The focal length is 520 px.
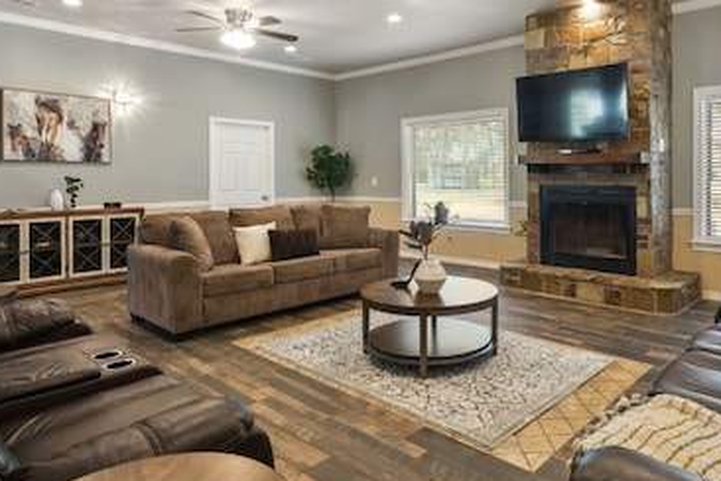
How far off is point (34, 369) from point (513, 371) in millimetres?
2426

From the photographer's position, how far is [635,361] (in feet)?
11.0

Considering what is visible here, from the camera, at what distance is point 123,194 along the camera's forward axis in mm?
6609

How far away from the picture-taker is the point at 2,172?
5.85 m

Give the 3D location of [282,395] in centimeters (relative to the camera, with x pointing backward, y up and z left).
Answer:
(-319, -85, 41)

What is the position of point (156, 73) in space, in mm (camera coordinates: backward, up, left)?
(-6601, 2101, 2481)

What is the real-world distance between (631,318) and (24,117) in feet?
20.6

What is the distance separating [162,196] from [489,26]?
179 inches

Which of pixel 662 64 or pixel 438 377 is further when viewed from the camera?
pixel 662 64

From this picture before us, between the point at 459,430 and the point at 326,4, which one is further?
the point at 326,4

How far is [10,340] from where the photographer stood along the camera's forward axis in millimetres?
2652

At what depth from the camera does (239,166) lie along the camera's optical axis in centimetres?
753

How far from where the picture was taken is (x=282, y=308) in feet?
15.6

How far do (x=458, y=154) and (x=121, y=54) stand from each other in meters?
4.31

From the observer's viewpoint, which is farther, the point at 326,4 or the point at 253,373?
the point at 326,4

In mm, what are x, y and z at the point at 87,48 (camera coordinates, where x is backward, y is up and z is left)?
(-6085, 2209, 3037)

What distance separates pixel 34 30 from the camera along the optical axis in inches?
227

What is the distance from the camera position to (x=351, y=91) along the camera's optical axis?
26.8 feet

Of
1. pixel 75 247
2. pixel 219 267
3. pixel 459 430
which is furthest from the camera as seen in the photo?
pixel 75 247

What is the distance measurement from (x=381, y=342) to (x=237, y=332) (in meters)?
1.37

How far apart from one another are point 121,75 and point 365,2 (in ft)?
10.6

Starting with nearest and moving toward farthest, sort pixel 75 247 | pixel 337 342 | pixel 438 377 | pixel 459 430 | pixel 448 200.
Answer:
pixel 459 430, pixel 438 377, pixel 337 342, pixel 75 247, pixel 448 200

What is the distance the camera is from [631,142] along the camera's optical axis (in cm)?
453
